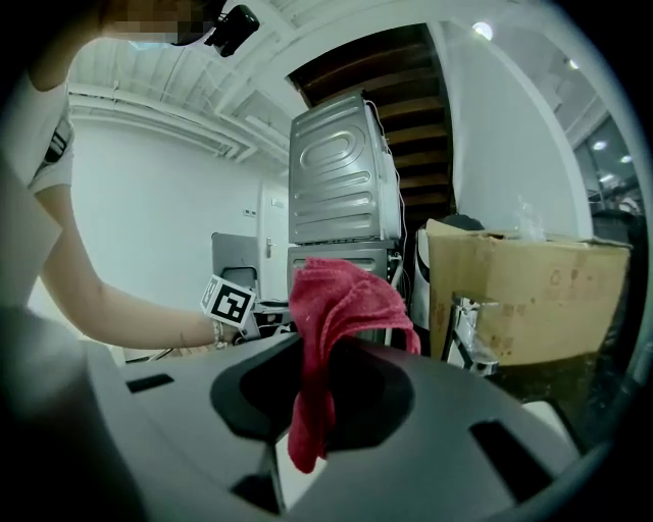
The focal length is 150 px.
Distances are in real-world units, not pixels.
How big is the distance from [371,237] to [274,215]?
2.25 metres

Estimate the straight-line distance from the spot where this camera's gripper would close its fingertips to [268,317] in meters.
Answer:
0.19

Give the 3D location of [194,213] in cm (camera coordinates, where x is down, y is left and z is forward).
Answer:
(-54.2, 144.3, 147.2)

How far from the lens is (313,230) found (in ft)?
2.34

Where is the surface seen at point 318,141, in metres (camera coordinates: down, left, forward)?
(-0.616, -0.002, 0.683)

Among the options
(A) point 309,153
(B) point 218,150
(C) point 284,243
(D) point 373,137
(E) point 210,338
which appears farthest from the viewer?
(C) point 284,243

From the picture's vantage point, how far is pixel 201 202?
153.4 cm

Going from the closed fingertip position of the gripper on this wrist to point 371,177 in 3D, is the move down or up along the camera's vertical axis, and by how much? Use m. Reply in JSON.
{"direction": "up", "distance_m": 0.387}

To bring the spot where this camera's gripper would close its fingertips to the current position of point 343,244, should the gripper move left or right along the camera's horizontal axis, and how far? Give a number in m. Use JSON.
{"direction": "right", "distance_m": 0.110}

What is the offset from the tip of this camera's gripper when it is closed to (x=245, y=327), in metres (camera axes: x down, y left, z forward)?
(0.060, 0.115, 0.125)

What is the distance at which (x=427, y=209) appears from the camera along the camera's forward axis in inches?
71.88

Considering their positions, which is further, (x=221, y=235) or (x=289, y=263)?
(x=221, y=235)

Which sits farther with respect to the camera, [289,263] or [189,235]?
[189,235]

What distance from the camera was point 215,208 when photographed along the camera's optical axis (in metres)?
1.69

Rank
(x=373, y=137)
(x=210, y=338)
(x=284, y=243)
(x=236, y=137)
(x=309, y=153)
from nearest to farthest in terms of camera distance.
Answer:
(x=210, y=338)
(x=373, y=137)
(x=309, y=153)
(x=236, y=137)
(x=284, y=243)

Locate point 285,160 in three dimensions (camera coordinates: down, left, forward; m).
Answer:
(-1.582, 0.528, 2.175)

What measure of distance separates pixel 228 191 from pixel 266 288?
153.7cm

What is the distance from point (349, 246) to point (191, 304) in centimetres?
184.4

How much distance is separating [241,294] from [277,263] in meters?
2.38

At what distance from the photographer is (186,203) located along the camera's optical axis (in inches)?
54.40

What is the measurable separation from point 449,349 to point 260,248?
238.4 cm

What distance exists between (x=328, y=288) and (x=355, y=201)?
58.5 cm

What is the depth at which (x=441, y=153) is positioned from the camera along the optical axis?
3.779 feet

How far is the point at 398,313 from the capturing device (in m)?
0.09

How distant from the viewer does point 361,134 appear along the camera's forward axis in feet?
1.87

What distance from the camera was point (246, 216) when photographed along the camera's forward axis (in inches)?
81.54

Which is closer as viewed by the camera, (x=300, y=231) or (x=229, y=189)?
(x=300, y=231)
